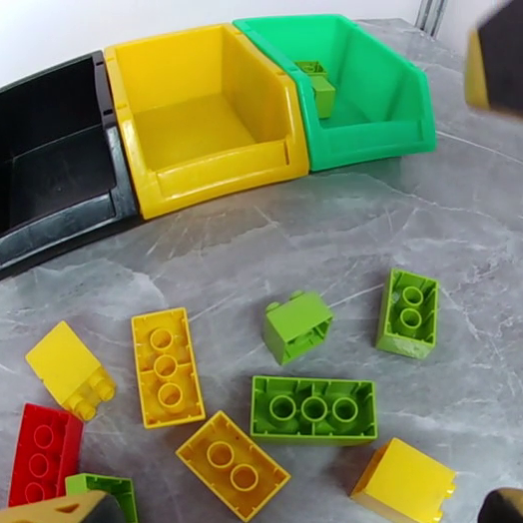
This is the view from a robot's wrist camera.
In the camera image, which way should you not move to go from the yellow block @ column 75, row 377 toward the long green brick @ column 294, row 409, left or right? left
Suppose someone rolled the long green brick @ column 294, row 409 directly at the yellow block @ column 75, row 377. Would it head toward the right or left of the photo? left
